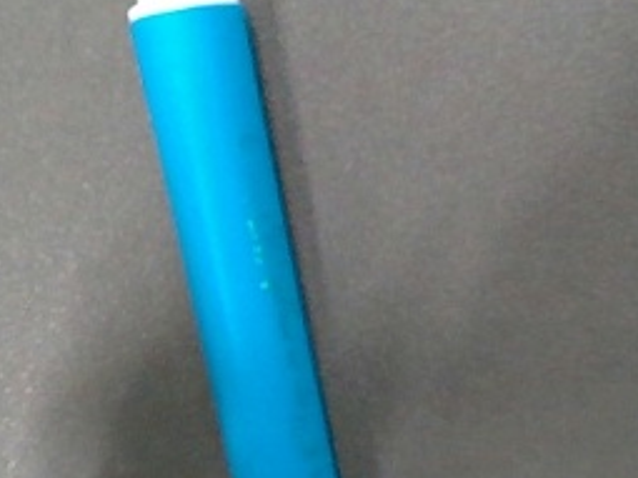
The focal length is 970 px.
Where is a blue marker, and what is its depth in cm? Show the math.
Location: (191, 28)
Opposite edges: (222, 419), (322, 397)
Span in the image = sqrt((322 - 222)**2 + (419 - 397)**2) = 102 px
Real span ~ 1.4 cm
Distance from the camera = focal length * real span / span in the image = 970 * 1.4 / 102 = 13.3 cm
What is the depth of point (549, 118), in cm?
14.0
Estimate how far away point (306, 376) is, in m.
0.139
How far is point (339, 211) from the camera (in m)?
0.143
